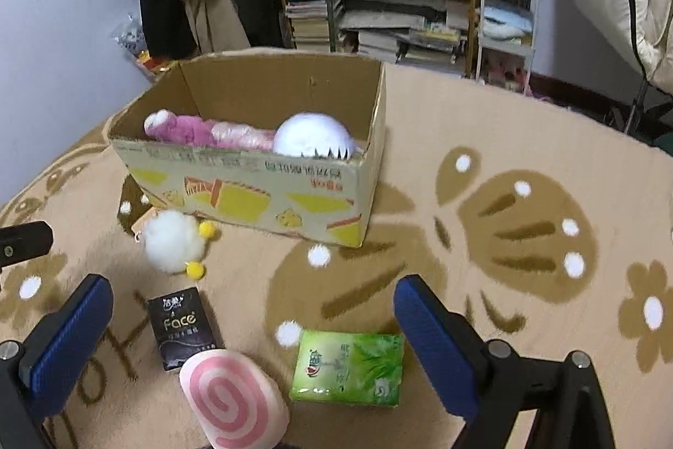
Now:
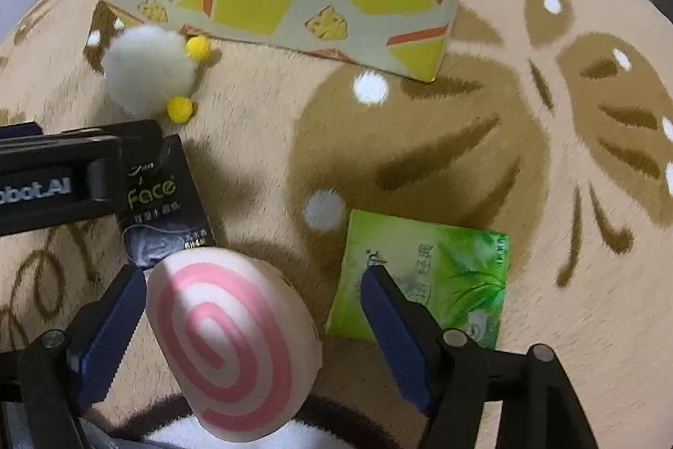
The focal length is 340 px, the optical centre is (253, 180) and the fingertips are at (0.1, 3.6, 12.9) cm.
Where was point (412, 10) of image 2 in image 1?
[337, 209]
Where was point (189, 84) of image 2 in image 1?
[201, 254]
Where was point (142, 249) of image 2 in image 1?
[173, 356]
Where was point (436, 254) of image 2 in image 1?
[352, 349]
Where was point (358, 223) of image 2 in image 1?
[306, 337]
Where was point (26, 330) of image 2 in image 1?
[70, 416]
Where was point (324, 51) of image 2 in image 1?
[288, 232]
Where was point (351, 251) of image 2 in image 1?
[302, 353]
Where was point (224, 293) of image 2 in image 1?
[228, 370]
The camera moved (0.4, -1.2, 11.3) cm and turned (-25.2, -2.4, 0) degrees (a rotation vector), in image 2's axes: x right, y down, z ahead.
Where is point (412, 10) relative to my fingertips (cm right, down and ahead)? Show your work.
Same point in image 1: (337, 209)
Lens distortion: too large to triangulate
Depth by eye ≈ 12.9 cm
Right of the camera ≈ 7.3 cm
Down from the camera ≈ -7.8 cm
Offset = (right, down, depth) - fingertips = (7.3, -7.8, 12.9) - (0.1, 3.6, 12.9) = (7.2, -11.4, 0.0) cm
Would the fingertips close on that exact spot? no
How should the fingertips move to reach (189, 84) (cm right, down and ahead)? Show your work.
Same point in image 1: (201, 254)
Lens distortion: small
With the camera's turn undone = (201, 254) rotated by (25.2, 2.4, 0) degrees = (216, 102)
Disparity in x = 216 - 189 = 27 px
Pixels from centre = 216 - 253 = -37 px
Depth = (focal length · move right - pixels from centre · move ahead) / disparity = (340 · 0.4 - (-37) · 11.3) / 27 = (136 - (-418.1)) / 27 = 554.1 / 27 = 20.5 cm
Right of the camera ≈ -4.0 cm
Down from the camera ≈ -6.0 cm
Offset = (right, down, depth) - fingertips = (-4.0, -6.0, 20.5) - (0.1, 3.6, 12.9) = (-4.1, -9.6, 7.6) cm
Would the fingertips close on that exact spot? no
